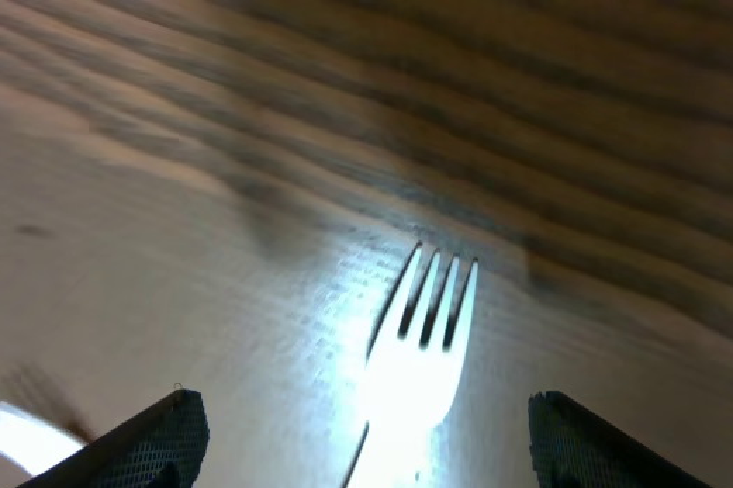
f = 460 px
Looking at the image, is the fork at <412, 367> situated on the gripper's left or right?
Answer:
Right
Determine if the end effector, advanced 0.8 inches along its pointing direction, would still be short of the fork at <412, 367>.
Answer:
Yes
